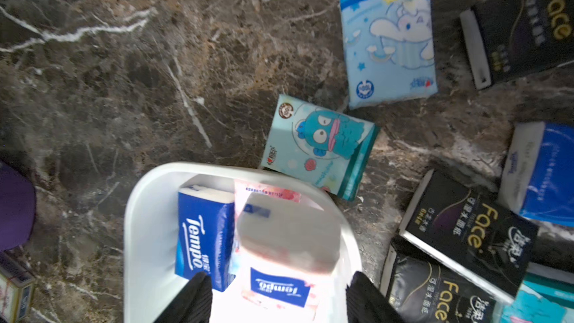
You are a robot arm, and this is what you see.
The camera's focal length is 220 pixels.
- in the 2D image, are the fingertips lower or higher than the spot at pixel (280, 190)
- lower
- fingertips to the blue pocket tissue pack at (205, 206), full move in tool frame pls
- 56 mm left; 24 mm down; 74 mm forward
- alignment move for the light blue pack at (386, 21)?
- 68 mm right; 93 mm up
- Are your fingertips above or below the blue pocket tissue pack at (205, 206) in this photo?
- below
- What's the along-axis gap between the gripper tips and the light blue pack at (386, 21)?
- 96 mm
